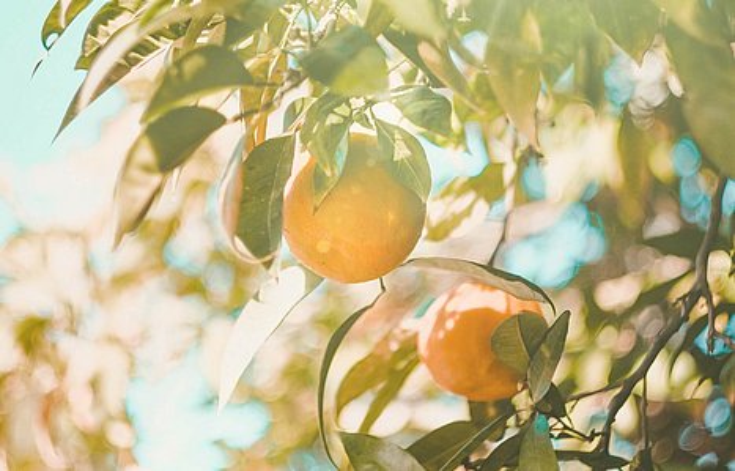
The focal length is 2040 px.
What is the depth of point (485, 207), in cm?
140.0
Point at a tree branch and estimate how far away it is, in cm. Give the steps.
Position in the image: (675, 320)
Edge pixels: (603, 449), (726, 181)
Apparent size = sqrt((726 - 603)^2 + (449 - 181)^2) = 295 px
Physical size ≈ 16.5 cm
Distance = focal length * physical size / apparent size = 2040 * 16.5 / 295 = 114.1 cm
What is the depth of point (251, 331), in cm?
101.0
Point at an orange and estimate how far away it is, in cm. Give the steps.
Position in the image: (353, 218)
Edge pixels: (291, 249), (409, 189)
Apparent size = sqrt((409 - 291)^2 + (249 - 189)^2) = 132 px
Physical size ≈ 6.4 cm
Distance = focal length * physical size / apparent size = 2040 * 6.4 / 132 = 98.9 cm
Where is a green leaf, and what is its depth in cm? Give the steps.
Position in the image: (328, 366)
Edge pixels: (329, 460), (378, 295)
Apparent size = sqrt((378 - 329)^2 + (460 - 295)^2) = 172 px
Physical size ≈ 8.6 cm
Distance = focal length * physical size / apparent size = 2040 * 8.6 / 172 = 102.0 cm
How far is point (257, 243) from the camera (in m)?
0.900
